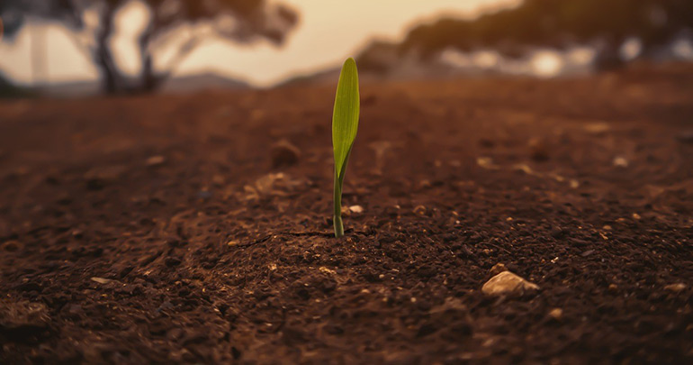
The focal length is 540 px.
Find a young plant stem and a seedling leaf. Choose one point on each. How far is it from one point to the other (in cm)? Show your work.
Young plant stem: at (337, 208), depth ≈ 24.8 cm
Seedling leaf: at (345, 132), depth ≈ 23.8 cm
Gap across the image ≈ 3.5 cm
Depth gap = 24.8 - 23.8 = 1.0 cm
Straight-line distance = √(gap across the image² + depth gap²) = √(3.5² + 1.0²) = 3.6 cm
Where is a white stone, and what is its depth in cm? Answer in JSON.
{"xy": [508, 285], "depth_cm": 21.6}
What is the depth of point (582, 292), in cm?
21.4
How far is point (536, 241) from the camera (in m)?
0.250
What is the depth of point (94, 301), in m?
0.229
